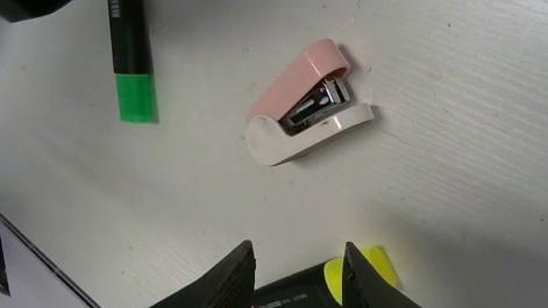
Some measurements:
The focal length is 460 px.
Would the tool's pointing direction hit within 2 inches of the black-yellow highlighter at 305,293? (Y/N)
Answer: N
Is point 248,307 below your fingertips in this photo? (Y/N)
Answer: Y
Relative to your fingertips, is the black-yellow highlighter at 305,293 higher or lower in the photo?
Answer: lower
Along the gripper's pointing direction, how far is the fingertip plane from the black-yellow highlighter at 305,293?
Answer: approximately 41 millimetres
